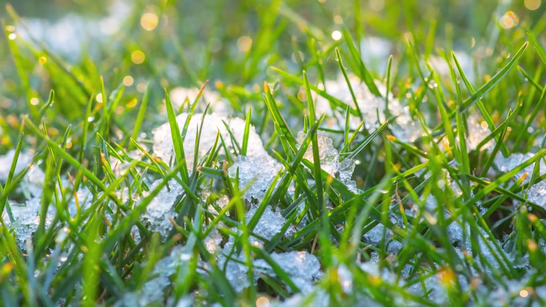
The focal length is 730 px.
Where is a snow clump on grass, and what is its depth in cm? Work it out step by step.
Position in the image: (369, 108)
Edge pixels: (324, 86), (421, 128)
Apparent size = √((421 − 324)² + (128 − 86)²) = 106 px
Physical size ≈ 4.8 cm
Depth = focal length × physical size / apparent size = 730 × 4.8 / 106 = 33.1 cm
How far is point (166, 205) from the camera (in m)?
0.263
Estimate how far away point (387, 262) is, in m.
0.253
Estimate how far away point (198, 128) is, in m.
0.315
